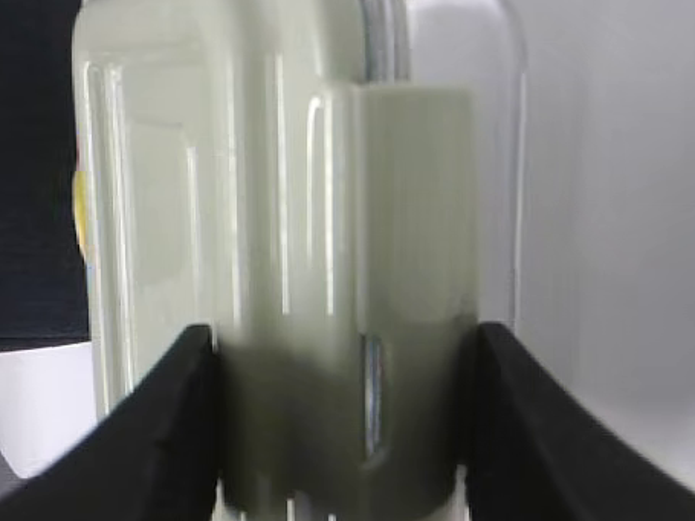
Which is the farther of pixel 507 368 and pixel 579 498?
pixel 507 368

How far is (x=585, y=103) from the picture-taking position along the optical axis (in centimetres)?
17.7

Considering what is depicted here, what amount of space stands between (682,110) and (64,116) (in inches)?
9.73

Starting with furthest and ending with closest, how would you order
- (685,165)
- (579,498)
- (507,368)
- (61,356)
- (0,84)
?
(61,356) > (0,84) > (685,165) > (507,368) > (579,498)

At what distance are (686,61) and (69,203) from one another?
0.259 metres

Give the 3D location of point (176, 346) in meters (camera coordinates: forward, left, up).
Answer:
(0.107, 0.024, -0.012)

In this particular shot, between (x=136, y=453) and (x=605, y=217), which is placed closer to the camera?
(x=136, y=453)

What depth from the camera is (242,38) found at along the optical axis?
9.7 centimetres

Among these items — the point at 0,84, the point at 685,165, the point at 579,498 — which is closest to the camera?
the point at 579,498

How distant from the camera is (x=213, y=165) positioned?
0.347ft

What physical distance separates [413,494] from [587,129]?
0.109m

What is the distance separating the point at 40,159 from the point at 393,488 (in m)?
0.263

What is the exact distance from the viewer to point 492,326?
4.50 inches

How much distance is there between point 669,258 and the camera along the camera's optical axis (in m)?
0.166

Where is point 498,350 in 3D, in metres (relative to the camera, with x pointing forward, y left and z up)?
(0.105, -0.021, -0.012)

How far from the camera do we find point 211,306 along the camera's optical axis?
112 millimetres

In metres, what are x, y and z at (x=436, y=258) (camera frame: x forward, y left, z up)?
(0.097, -0.011, 0.000)

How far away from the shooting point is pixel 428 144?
0.305 ft

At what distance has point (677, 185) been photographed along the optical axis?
163mm

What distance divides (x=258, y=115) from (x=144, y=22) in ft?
0.126

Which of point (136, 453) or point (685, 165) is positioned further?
point (685, 165)

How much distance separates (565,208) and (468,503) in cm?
9.3

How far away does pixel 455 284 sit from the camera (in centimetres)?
10.0
